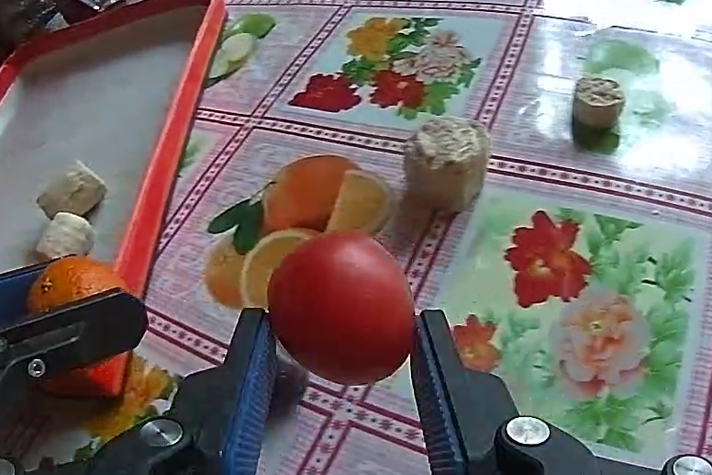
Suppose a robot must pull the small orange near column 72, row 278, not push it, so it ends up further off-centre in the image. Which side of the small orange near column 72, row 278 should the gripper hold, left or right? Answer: Left
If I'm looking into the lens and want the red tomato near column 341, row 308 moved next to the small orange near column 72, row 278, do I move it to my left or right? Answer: Right
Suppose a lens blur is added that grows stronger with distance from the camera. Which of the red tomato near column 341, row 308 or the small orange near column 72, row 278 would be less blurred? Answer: The red tomato
